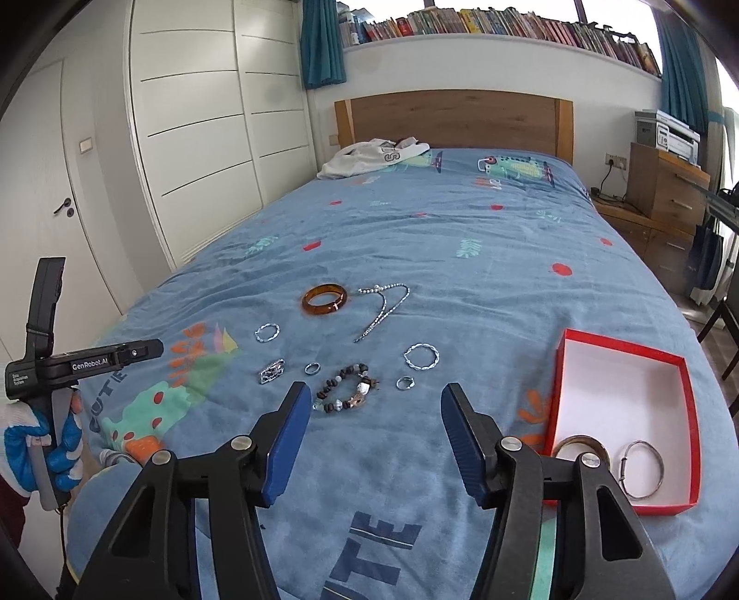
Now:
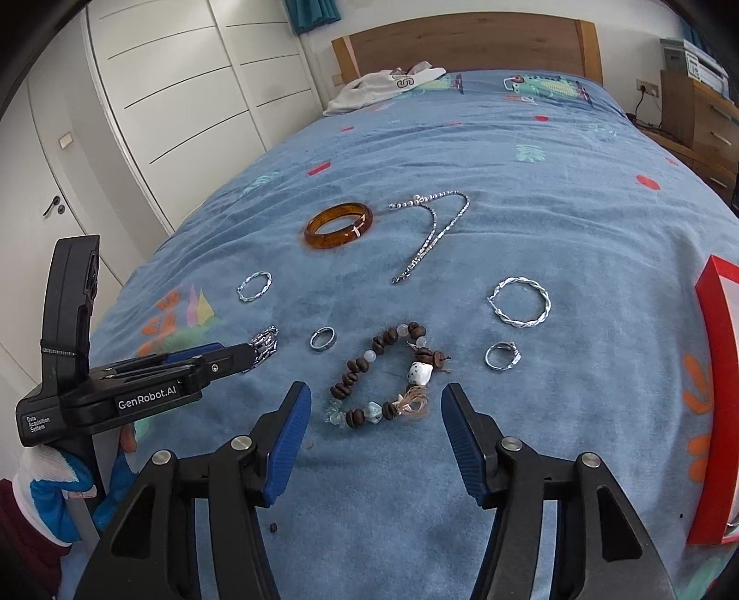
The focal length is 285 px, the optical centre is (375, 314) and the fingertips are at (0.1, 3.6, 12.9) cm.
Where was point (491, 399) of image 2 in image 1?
[396, 402]
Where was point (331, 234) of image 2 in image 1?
[320, 306]
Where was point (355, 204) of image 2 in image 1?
[336, 285]
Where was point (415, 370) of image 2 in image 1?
[360, 386]
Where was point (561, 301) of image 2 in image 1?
[445, 357]
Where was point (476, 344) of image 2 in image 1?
[393, 376]
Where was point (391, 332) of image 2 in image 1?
[350, 367]
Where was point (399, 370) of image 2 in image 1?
[352, 386]
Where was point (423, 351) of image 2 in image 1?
[365, 378]
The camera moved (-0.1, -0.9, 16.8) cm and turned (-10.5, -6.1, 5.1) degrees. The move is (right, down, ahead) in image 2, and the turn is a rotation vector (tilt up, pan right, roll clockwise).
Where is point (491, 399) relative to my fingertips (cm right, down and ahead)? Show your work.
Match in image 1: (396, 402)
Lens distortion: too large to triangulate
Depth by eye: about 13.7 cm
Right of the camera: about 6.1 cm
Down from the camera: about 4.4 cm
Offset = (right, down, depth) - fingertips = (6.1, 4.4, 13.7) - (0.1, 3.6, 12.9) = (6.0, 0.8, 0.8) cm
Would closing now pinch that exact spot? no
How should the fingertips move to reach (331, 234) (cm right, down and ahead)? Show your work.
Match in image 1: (320, 306)
Lens distortion: too large to triangulate
Depth by eye: about 26.5 cm
Right of the camera: about -4.3 cm
Down from the camera: about -7.8 cm
Offset = (right, down, depth) - fingertips = (-4.3, -7.8, 26.5) - (0.1, 3.6, 12.9) = (-4.4, -11.4, 13.6) cm
Would closing now pinch that exact spot? no
